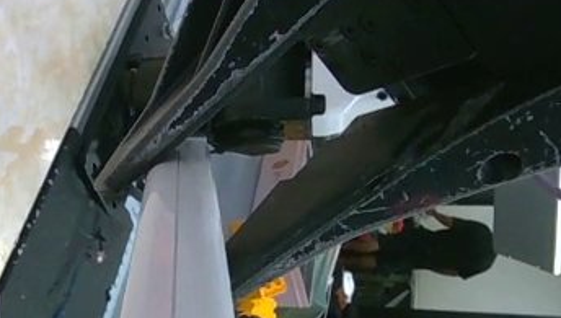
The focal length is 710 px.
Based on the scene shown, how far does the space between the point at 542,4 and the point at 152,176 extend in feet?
0.302

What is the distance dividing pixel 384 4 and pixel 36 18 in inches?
11.96

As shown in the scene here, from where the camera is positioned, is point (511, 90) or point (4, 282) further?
point (4, 282)

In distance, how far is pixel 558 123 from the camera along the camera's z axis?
0.521 feet

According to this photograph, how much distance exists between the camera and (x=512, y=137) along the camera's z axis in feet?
0.533

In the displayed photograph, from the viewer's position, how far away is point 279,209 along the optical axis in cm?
18.8

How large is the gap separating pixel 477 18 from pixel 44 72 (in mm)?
330

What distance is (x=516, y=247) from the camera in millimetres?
1196

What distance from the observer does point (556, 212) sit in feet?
3.564

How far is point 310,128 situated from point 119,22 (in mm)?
175

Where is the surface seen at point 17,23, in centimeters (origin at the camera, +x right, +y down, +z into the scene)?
(-15.6, -8.0, 41.0)

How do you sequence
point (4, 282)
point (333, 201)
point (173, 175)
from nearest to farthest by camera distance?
point (173, 175) → point (333, 201) → point (4, 282)

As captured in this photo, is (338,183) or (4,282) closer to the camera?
(338,183)

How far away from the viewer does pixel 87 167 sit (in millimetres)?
470

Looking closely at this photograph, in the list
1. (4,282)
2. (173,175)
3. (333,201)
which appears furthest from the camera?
(4,282)

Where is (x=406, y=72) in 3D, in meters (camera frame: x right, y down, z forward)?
(0.033, -0.022, 0.196)

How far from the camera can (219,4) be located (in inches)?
7.88

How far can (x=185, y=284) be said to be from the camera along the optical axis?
0.338 ft

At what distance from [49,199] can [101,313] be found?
10.6 centimetres

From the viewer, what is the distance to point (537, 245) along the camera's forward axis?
1136 millimetres

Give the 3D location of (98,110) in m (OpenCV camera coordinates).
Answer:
(-0.131, -0.035, 0.500)

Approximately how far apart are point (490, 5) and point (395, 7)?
25 mm
